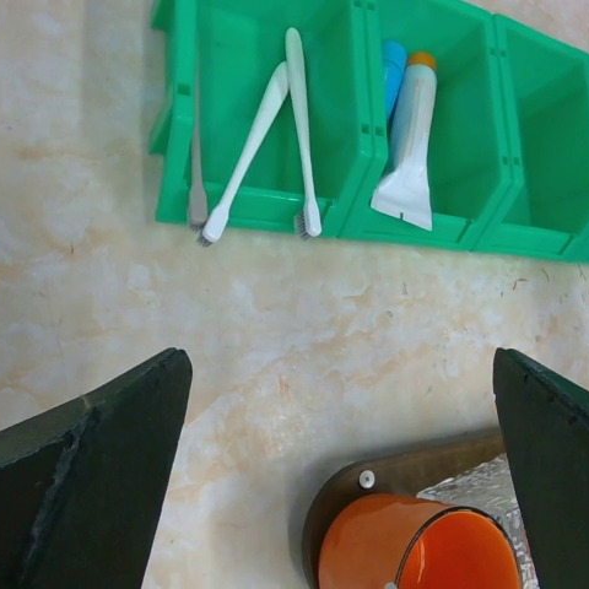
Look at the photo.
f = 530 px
Q: Is the orange cap seen at <422, 58> less or more of a hazard to an arm working on the left side of the view than to one on the right?
A: less
Q: Were the two exactly the same model, which would appear bigger in this gripper's view, the orange cap seen at <422, 58> or the orange plastic mug?
A: the orange plastic mug
Q: Which side of the frame, left or right, holds the orange plastic mug?
A: right
Q: Using the usual image convention with the origin at the top-left corner, which has a smaller row index: the orange cap seen at <422, 58> or the orange plastic mug?
A: the orange cap
